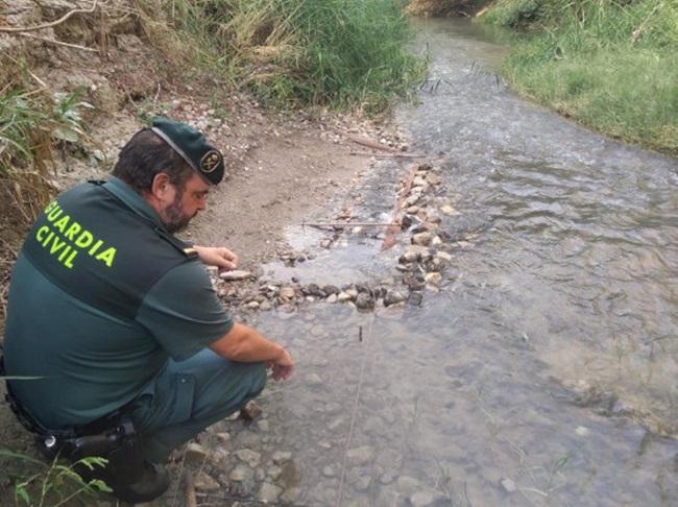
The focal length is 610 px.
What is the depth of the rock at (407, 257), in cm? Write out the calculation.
Edges: (398, 259), (419, 256)
True span ≈ 15.0 cm
Apparent span = √((419 − 398)² + (259 − 256)²) = 21 px
Distance = focal length × true span ÷ apparent span = 610 × 15.0 ÷ 21 = 435.7 cm
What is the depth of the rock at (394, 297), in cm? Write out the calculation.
Edges: (383, 298), (405, 298)
True span ≈ 13.3 cm
Apparent span = 405 − 383 = 22 px
Distance = focal length × true span ÷ apparent span = 610 × 13.3 ÷ 22 = 368.8 cm
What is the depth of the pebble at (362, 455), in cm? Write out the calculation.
Edges: (346, 456), (374, 453)
True span ≈ 12.1 cm
Apparent span = √((374 − 346)² + (456 − 453)²) = 28 px
Distance = focal length × true span ÷ apparent span = 610 × 12.1 ÷ 28 = 263.6 cm
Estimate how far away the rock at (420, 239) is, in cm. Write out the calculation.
Edges: (411, 238), (432, 238)
True span ≈ 15.2 cm
Apparent span = 432 − 411 = 21 px
Distance = focal length × true span ÷ apparent span = 610 × 15.2 ÷ 21 = 441.5 cm
